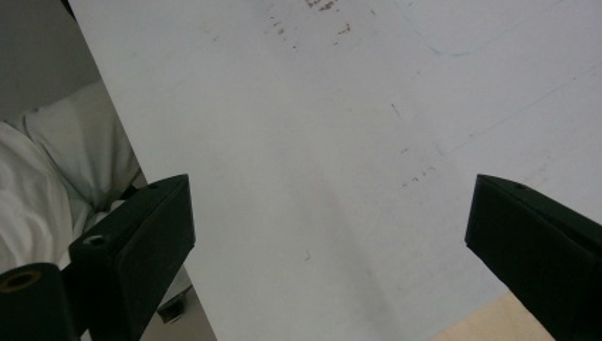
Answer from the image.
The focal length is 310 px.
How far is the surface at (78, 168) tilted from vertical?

46 deg

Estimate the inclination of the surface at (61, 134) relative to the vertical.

74 deg

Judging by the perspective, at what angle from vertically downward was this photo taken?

13 deg

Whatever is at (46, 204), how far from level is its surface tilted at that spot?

73 deg

